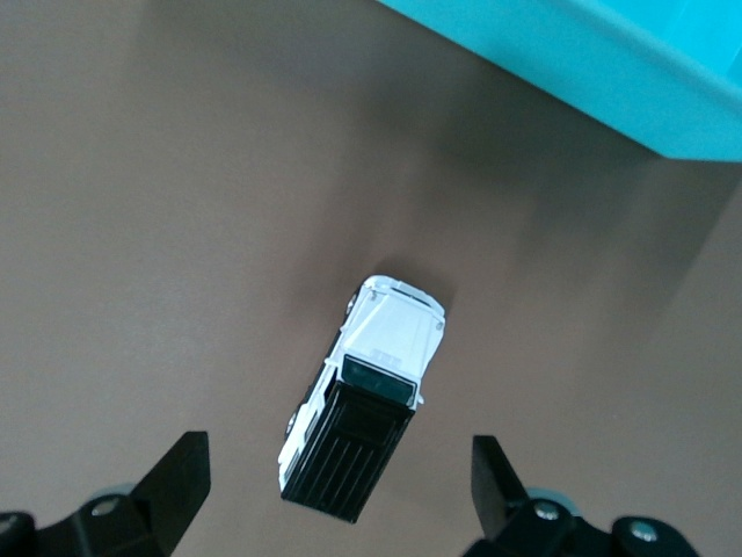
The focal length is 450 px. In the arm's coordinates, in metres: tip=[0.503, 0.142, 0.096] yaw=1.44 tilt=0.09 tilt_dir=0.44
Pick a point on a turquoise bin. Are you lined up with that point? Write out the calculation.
Turquoise bin: at (650, 66)
Spot straight below the gripper: (345, 386)
Error right in the image ~ 0.111 m
Error up in the image ~ 0.133 m
Image right, in the arm's axes = (cos(yaw), sin(yaw)) = (cos(1.44), sin(1.44)) = (0.130, 0.991)
Image up, in the arm's axes = (-sin(yaw), cos(yaw)) = (-0.991, 0.130)
Move = error right * image right + error up * image up = 0.111 * (0.130, 0.991) + 0.133 * (-0.991, 0.130) = (-0.117, 0.127) m
Goal = tip + move = (0.503, 0.142) + (-0.117, 0.127) = (0.386, 0.269) m
Length of the move = sqrt((-0.117)**2 + 0.127**2) = 0.173 m
Lined up (within 0.02 m)? 0.173 >= 0.02, so no
